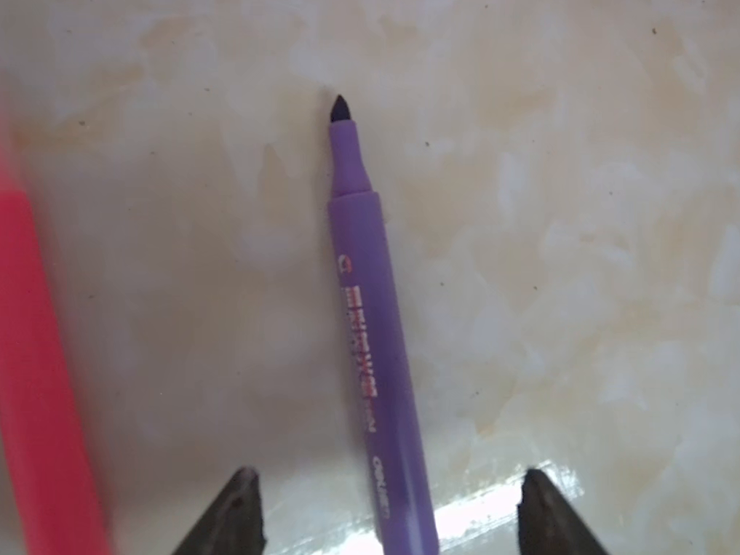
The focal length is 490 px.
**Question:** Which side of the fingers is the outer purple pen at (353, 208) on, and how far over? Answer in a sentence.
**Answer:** It's 0.007 m left.

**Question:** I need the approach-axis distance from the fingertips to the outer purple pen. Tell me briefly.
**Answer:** About 0.057 m along the axis.

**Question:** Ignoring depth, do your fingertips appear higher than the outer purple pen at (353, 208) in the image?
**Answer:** No.

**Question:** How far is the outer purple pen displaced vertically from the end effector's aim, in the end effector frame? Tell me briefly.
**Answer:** A correction of 0.031 m up.

